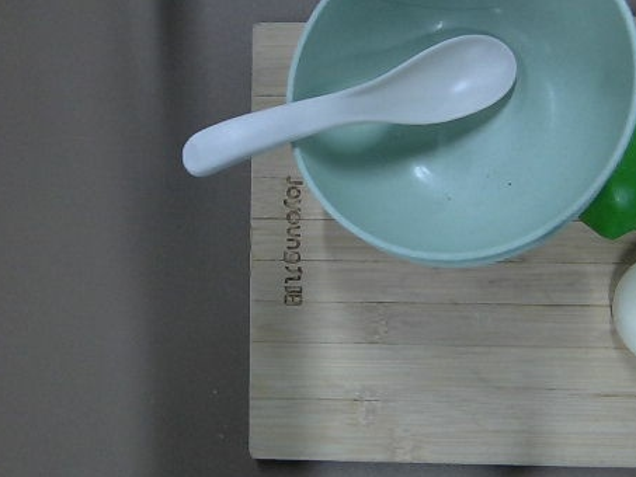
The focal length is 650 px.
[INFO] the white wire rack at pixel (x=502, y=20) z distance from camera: not in the image
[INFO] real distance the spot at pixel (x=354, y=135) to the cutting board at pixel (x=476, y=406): 6.3 inches
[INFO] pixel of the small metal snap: can't see any small metal snap
